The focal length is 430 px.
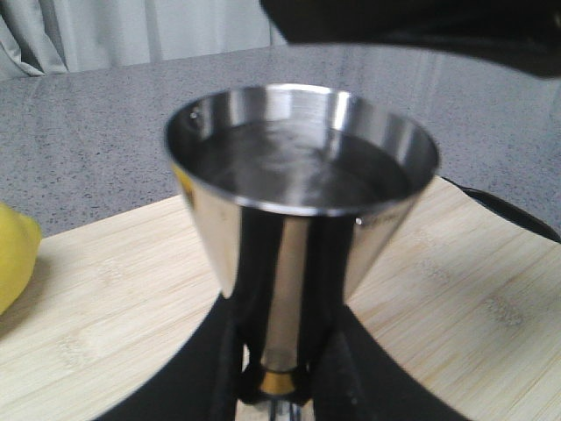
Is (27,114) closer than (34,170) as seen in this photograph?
No

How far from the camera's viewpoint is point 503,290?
24.6 centimetres

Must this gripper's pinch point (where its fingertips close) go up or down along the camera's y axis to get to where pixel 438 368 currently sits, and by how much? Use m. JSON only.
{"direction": "down", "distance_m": 0.049}

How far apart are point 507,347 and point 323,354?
0.575 feet

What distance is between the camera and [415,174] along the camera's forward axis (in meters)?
0.084

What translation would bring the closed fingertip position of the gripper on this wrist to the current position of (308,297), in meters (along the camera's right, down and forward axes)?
(0.005, -0.015, -0.041)

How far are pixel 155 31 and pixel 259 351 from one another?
59.1 centimetres

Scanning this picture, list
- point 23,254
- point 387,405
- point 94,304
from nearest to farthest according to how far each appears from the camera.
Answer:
point 387,405
point 23,254
point 94,304

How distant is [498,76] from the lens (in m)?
0.607

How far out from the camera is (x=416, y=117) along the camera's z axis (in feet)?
1.584

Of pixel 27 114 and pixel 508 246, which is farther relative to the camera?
pixel 27 114

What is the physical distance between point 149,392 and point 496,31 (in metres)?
0.101

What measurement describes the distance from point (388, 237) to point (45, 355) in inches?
7.41

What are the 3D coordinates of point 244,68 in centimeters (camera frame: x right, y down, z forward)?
(-4.9, -16.6, 58.0)

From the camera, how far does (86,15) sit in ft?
1.668

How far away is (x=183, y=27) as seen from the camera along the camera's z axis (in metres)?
0.606

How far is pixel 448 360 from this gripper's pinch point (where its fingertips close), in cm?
13.0

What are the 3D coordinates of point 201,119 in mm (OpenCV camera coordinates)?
(-16, -15, 89)

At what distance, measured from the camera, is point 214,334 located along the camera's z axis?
8.4cm

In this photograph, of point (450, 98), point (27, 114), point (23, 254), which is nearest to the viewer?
point (23, 254)

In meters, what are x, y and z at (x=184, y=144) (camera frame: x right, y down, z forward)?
(-0.019, -0.009, 0.084)

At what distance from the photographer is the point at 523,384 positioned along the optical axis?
0.653ft

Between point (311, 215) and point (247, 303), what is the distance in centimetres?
2.8

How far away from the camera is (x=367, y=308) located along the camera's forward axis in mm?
230

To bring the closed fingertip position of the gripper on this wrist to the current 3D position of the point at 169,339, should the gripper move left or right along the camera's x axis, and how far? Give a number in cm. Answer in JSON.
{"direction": "left", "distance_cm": 5.3}

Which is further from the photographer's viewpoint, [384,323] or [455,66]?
[455,66]

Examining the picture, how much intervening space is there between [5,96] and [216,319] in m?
0.484
